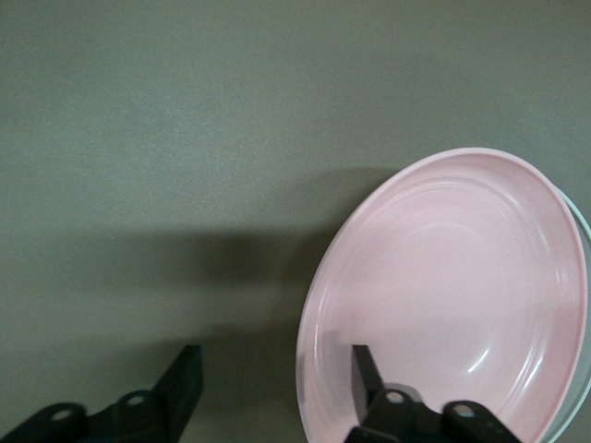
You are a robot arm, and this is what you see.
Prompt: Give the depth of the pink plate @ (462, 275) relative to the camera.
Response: Roughly 218 millimeters.

